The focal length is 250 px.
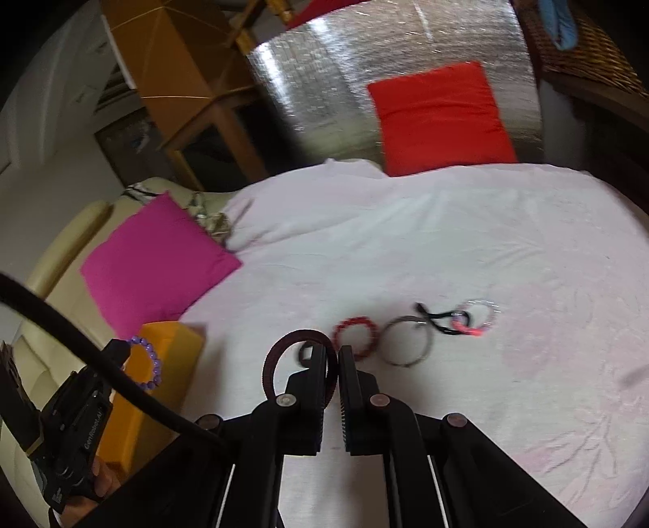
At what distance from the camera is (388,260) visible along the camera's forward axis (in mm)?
364

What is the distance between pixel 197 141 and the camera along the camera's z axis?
0.79 meters

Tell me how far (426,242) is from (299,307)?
0.22 meters

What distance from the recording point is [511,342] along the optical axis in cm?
20.2

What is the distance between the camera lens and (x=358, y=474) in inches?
7.15

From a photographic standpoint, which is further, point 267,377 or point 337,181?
point 337,181

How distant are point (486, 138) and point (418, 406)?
69.6cm

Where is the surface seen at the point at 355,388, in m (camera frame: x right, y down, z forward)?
(0.010, 0.038, 0.088)

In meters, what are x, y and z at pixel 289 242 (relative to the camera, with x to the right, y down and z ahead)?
(-0.088, -0.098, 0.550)

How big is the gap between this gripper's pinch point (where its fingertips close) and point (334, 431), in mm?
146

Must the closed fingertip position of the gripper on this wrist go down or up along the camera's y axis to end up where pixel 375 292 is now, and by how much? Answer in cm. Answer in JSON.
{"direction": "up", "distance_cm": 2.9}

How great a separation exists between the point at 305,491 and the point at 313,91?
1077mm

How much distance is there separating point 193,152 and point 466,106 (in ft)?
3.38

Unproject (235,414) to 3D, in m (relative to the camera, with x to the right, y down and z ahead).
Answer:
(-0.122, 0.168, 0.280)

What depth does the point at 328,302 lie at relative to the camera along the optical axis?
35.6cm

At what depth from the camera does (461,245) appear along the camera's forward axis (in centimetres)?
32.2

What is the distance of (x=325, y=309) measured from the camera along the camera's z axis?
1.148 ft

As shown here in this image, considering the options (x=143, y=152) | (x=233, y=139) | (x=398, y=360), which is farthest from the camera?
(x=143, y=152)

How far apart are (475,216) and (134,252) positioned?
2.480ft

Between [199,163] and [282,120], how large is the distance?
0.40 meters

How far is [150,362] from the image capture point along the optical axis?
447mm

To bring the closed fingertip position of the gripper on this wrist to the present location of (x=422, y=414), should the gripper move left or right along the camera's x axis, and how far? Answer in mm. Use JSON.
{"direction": "right", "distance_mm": 87}

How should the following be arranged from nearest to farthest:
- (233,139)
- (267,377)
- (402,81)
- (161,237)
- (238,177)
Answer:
1. (267,377)
2. (161,237)
3. (402,81)
4. (233,139)
5. (238,177)

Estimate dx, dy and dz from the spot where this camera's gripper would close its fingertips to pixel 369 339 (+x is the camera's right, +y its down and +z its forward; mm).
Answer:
(46, 26, 157)

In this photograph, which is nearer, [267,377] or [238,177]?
[267,377]

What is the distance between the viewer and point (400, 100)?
1.968ft

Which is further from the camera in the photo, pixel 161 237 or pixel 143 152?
pixel 143 152
